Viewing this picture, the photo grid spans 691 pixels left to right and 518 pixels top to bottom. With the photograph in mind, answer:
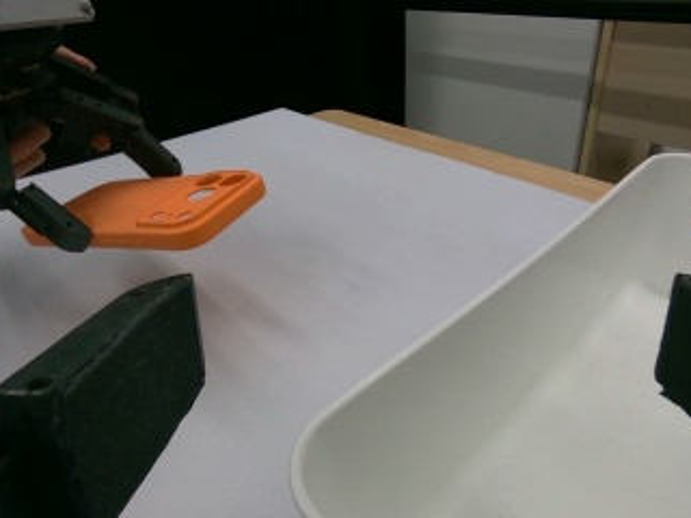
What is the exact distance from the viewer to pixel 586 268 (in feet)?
0.752

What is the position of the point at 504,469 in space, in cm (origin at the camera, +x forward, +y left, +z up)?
(20.4, -7.1, -9.5)

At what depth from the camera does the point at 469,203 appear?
0.427 m

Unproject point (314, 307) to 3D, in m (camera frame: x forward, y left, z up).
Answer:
(0.323, 0.020, -0.033)

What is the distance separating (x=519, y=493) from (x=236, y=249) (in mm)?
283

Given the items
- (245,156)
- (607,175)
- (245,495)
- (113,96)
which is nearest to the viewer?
(245,495)

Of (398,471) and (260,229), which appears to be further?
(260,229)

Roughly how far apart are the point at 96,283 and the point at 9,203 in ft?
0.402

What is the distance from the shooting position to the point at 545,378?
9.34 inches

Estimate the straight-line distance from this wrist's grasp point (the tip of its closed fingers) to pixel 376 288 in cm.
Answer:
22.2

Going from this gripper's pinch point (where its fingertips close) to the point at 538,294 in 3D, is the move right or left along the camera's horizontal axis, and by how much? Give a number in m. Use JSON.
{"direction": "right", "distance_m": 0.066}

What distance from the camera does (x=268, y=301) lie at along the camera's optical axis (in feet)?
1.092

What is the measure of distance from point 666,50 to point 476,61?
1.866 feet

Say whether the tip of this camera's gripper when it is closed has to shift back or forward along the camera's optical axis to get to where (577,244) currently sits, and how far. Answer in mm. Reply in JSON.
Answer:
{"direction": "forward", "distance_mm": 98}

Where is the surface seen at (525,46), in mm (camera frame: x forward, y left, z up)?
(1393, -555, 655)

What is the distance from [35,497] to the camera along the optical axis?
60 millimetres

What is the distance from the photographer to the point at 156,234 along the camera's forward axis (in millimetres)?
246

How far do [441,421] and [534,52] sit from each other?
149.1 centimetres

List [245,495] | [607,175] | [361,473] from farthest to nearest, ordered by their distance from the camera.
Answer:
[607,175] > [245,495] > [361,473]

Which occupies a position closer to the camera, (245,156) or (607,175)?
(245,156)

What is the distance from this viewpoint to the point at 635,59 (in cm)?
120.5

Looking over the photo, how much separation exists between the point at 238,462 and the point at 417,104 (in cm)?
175.6

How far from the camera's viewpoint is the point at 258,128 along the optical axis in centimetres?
67.4

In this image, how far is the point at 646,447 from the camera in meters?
0.203

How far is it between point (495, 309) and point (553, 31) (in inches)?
56.53

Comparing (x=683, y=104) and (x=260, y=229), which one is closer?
(x=260, y=229)

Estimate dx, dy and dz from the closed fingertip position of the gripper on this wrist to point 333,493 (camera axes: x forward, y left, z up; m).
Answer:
(0.025, 0.022, -0.062)
